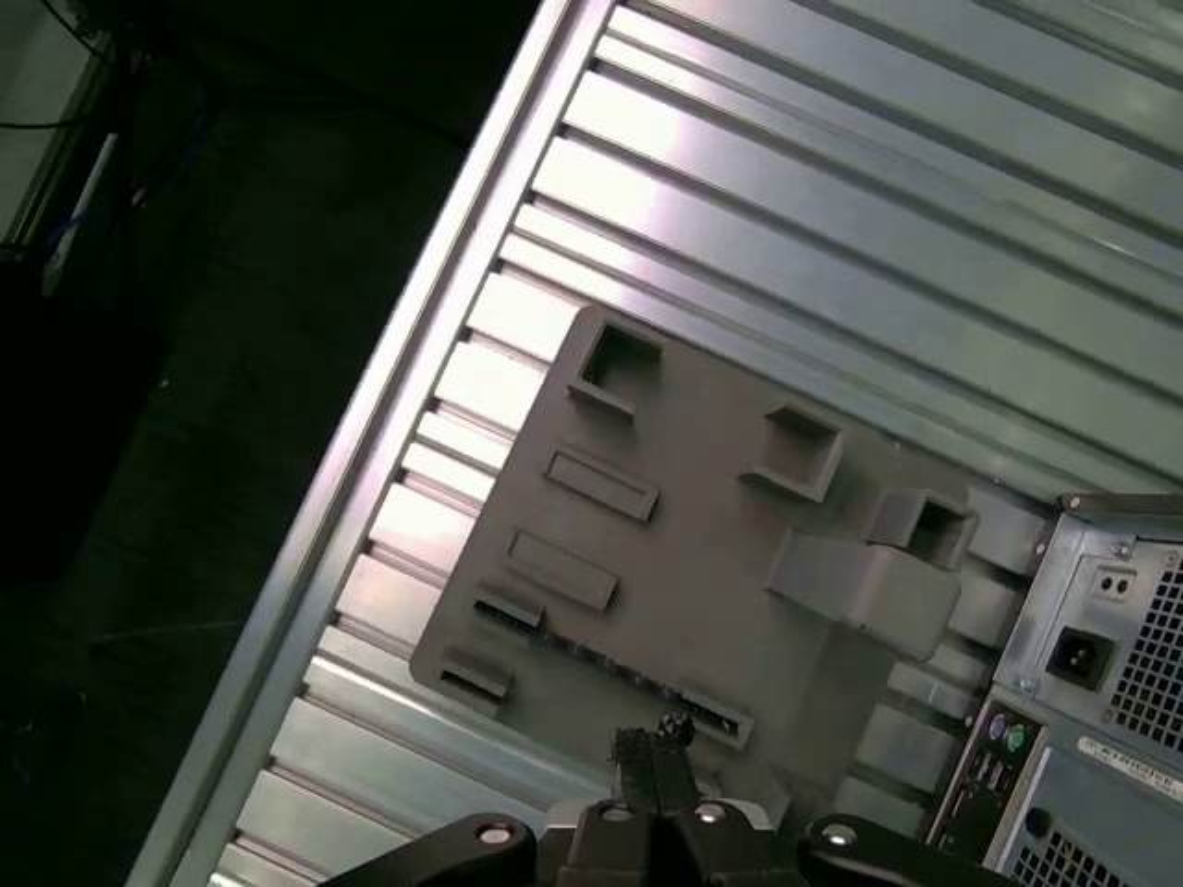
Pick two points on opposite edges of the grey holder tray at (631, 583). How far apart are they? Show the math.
Physical size ≈ 21.5 cm
Opposite edges: (495, 485), (888, 671)
Size in the image = √((888 - 495)² + (671 - 485)²) = 435 px
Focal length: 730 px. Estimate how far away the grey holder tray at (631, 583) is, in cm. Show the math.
Depth = focal length · physical size / size in the image = 730 · 21.5 / 435 = 36.1 cm
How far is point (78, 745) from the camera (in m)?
1.14
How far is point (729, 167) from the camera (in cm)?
37.8
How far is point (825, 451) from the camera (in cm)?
33.5
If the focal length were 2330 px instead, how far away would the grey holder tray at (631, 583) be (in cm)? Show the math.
Depth = focal length · physical size / size in the image = 2330 · 21.5 / 435 = 115.2 cm
